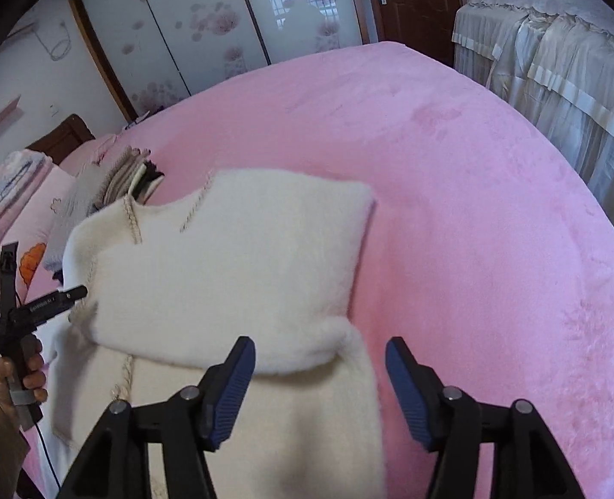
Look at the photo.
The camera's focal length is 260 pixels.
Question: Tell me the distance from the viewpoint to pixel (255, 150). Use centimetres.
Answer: 43.4 cm

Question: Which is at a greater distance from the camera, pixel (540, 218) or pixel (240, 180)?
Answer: pixel (240, 180)

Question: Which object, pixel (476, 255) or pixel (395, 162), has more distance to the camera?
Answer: pixel (395, 162)

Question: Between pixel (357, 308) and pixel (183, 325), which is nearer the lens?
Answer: pixel (357, 308)

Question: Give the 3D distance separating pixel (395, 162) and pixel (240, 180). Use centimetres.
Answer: 20.5 cm

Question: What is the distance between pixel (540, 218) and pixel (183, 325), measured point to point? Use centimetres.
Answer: 39.4 cm

